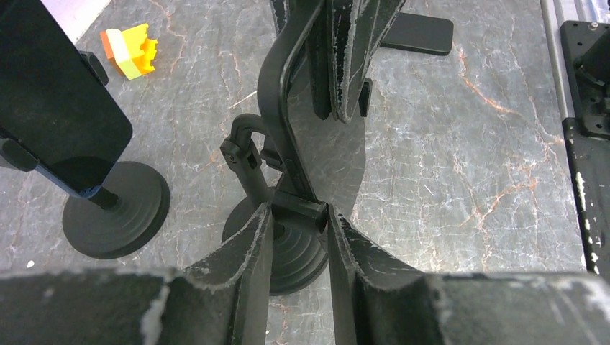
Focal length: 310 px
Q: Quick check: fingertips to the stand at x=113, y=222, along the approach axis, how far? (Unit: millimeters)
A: 87 mm.
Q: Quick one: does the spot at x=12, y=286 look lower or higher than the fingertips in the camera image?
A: Lower.
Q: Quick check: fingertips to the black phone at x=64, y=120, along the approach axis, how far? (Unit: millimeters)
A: 68 mm.
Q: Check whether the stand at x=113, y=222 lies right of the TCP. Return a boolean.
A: False
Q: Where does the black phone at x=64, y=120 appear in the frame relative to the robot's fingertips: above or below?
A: Above.
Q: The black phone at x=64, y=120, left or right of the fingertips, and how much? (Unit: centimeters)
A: Left: 15.0 cm.
